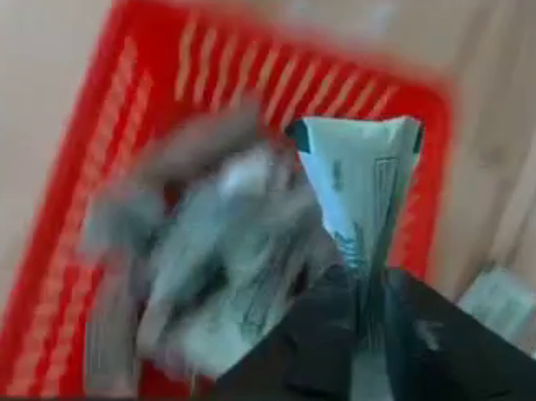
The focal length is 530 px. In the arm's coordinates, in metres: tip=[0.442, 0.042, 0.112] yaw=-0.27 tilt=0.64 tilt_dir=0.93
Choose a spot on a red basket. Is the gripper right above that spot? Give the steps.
Red basket: pixel (187, 53)
Where the gripper would land: (279, 314)
Error right in the picture ~ -0.042 m
Error up in the picture ~ 0.087 m
Picture right, in the arm's axes = (cos(yaw), sin(yaw)) = (cos(-0.27), sin(-0.27)) = (0.964, -0.267)
Picture up, in the arm's axes = (-sin(yaw), cos(yaw)) = (0.267, 0.964)
Move = error right * picture right + error up * picture up = -0.042 * (0.964, -0.267) + 0.087 * (0.267, 0.964) = (-0.017, 0.095) m
New position = tip + move = (0.442, 0.042) + (-0.017, 0.095) = (0.425, 0.137) m
Distance to move = sqrt((-0.017)**2 + 0.095**2) = 0.097 m
Lined up (within 0.02 m)? 0.097 >= 0.02, so no
